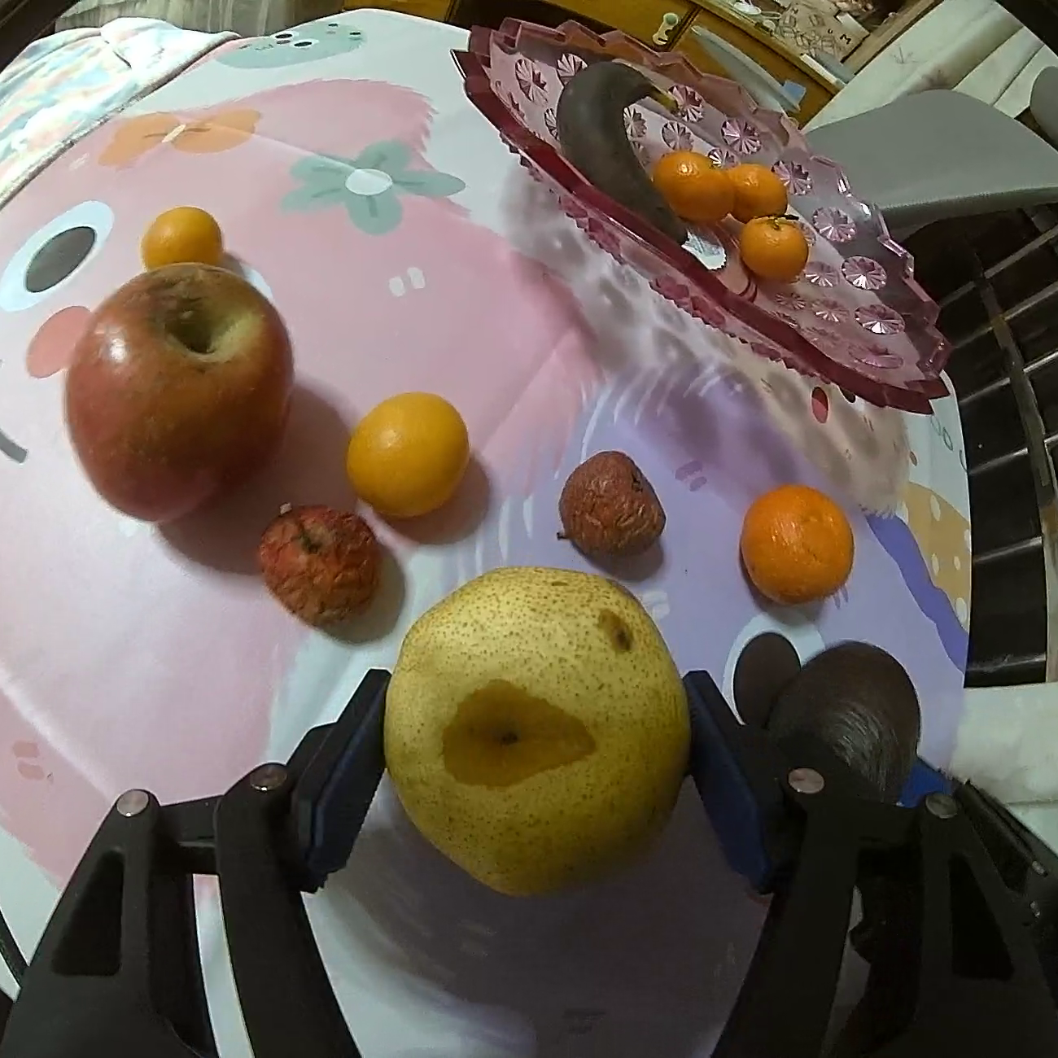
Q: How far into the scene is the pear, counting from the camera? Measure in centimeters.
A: Approx. 8.5 cm
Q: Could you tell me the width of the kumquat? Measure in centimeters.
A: Approx. 3.1 cm
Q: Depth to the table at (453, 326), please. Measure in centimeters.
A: Approx. 16.2 cm
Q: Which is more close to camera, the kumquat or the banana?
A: The kumquat
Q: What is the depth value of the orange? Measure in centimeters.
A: Approx. 14.9 cm
